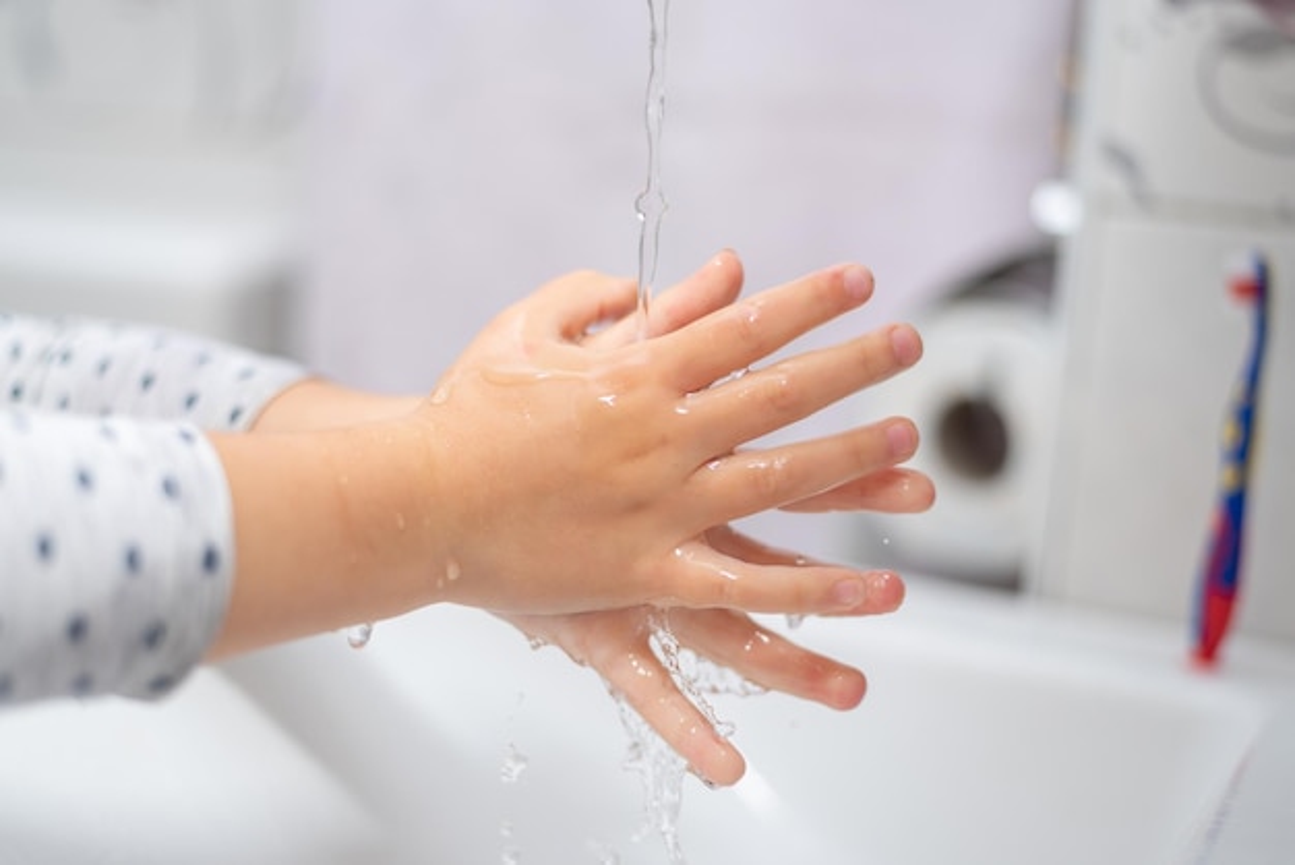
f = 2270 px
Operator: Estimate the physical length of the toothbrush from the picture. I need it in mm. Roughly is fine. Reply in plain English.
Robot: The true length of the toothbrush, not its pixel size, is 145 millimetres.
